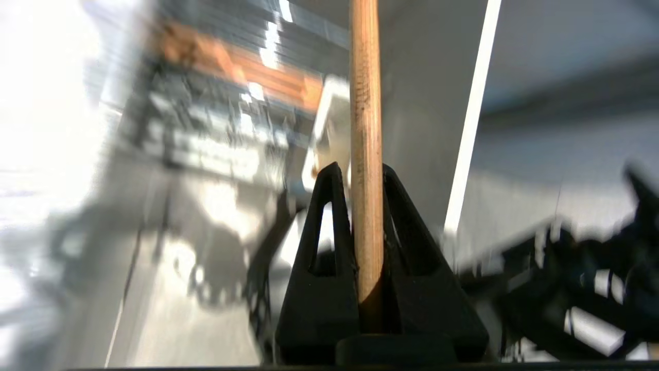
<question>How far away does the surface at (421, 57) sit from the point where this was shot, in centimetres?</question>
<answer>about 43.5 centimetres</answer>
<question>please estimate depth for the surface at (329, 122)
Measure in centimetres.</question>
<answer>about 50.0 centimetres</answer>
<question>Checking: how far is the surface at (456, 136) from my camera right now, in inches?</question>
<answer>about 13.4 inches</answer>
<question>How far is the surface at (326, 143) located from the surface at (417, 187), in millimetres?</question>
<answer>about 177 millimetres</answer>
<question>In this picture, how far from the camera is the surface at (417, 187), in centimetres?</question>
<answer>about 37.8 centimetres</answer>
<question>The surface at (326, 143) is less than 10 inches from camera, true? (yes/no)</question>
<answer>no</answer>
